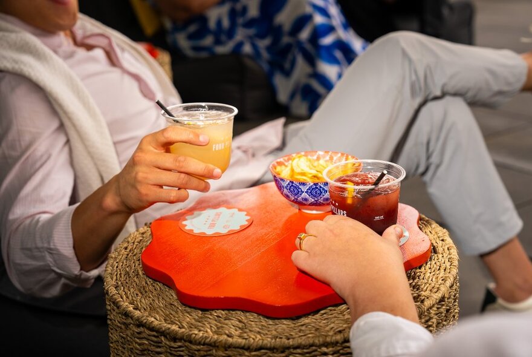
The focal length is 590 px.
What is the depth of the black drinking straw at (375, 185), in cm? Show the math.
Edge pixels: (386, 170), (365, 197)
Physical size ≈ 5.4 cm
Apparent size = sqrt((386 - 365)^2 + (197 - 170)^2) = 34 px
Distance from the camera = focal length * physical size / apparent size = 590 * 5.4 / 34 = 93.7 cm
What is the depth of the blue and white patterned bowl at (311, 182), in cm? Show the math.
Edge pixels: (276, 159), (356, 159)
Physical size ≈ 14.8 cm
Apparent size = 356 - 276 = 80 px
Distance from the camera = focal length * physical size / apparent size = 590 * 14.8 / 80 = 109.2 cm
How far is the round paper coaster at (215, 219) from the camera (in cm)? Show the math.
Edge pixels: (179, 225), (251, 217)
Physical size ≈ 13.5 cm
Apparent size = sqrt((251 - 179)^2 + (225 - 217)^2) = 72 px
Distance from the camera = focal length * physical size / apparent size = 590 * 13.5 / 72 = 110.6 cm
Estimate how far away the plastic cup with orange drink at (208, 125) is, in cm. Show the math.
Edge pixels: (162, 112), (237, 112)
Physical size ≈ 13.5 cm
Apparent size = 237 - 162 = 75 px
Distance from the camera = focal length * physical size / apparent size = 590 * 13.5 / 75 = 106.2 cm
